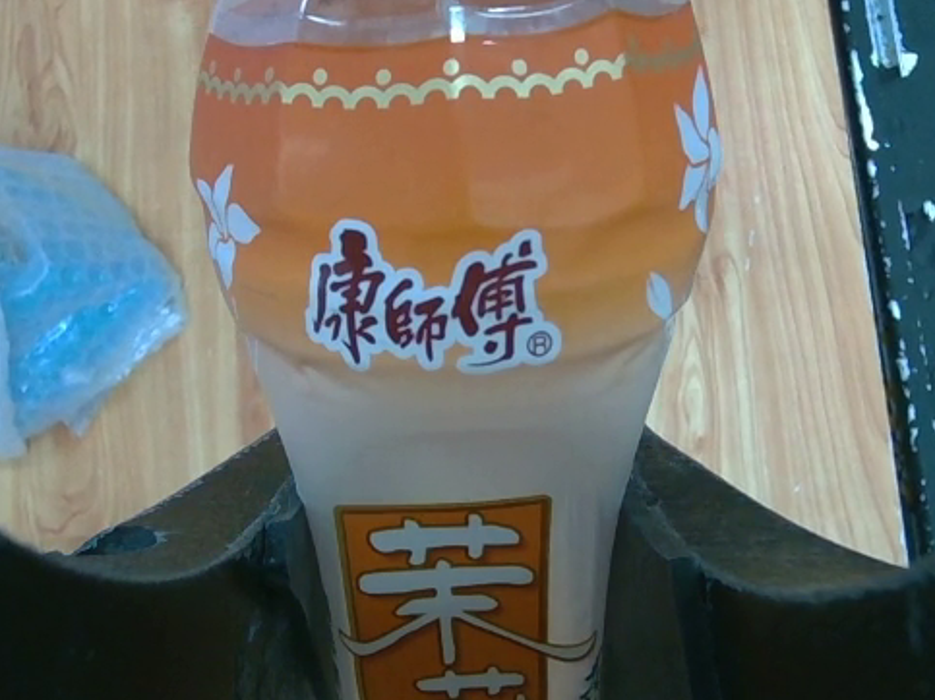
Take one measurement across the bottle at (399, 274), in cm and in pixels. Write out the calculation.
Actual size ≈ 4.5 cm
Edge pixels: (219, 274), (693, 274)
Size in the image = 693 − 219 = 474 px
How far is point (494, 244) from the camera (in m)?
0.068
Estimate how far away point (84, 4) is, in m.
0.411
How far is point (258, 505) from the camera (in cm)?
8.5
